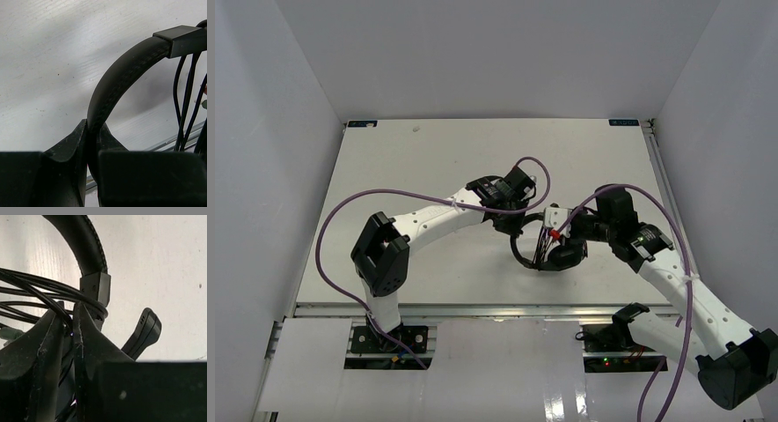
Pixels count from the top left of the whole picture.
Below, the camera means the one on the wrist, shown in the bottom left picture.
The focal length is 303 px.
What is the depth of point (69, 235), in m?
0.224
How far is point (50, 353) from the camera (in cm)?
10.1
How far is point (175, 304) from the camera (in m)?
0.444
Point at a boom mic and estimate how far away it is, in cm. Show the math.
Location: (142, 333)
Edge pixels: (134, 330), (155, 342)
Size in the image = sqrt((155 - 134)**2 + (342 - 330)**2) = 24 px
Actual size ~ 1.4 cm
Depth = focal length * actual size / size in the image = 303 * 1.4 / 24 = 17.7 cm
